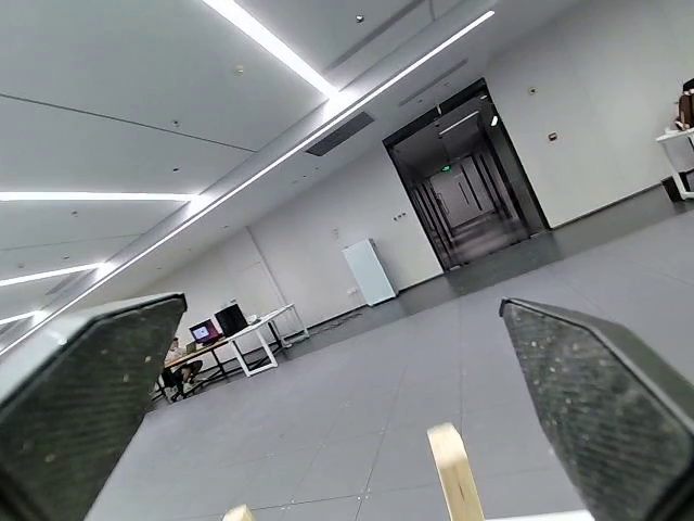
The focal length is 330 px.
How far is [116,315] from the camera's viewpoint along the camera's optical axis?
2.69 inches

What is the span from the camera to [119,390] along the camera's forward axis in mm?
69

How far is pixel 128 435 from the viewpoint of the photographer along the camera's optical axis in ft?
0.237

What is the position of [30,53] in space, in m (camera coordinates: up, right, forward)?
(1.146, -1.586, 1.606)

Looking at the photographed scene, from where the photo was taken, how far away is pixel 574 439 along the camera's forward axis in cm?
6.5

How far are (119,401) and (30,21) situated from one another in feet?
7.700

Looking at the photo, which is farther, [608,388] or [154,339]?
[154,339]

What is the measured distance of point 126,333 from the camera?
0.071 metres

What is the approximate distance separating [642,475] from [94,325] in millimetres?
94

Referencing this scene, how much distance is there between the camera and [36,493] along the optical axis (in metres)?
0.050

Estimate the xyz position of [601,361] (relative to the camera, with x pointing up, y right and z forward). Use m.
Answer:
(-0.015, 0.046, 0.059)

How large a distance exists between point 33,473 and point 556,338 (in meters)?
0.099

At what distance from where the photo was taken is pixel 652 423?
47 millimetres

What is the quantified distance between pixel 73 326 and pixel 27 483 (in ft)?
0.084

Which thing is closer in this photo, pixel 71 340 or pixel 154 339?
pixel 71 340

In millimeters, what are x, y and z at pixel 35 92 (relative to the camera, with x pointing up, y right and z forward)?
(1061, -1750, 1818)

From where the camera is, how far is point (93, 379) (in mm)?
62

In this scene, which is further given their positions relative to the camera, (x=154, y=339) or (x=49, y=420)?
(x=154, y=339)

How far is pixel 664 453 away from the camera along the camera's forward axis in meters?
0.045

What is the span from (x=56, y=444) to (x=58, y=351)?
1.5cm
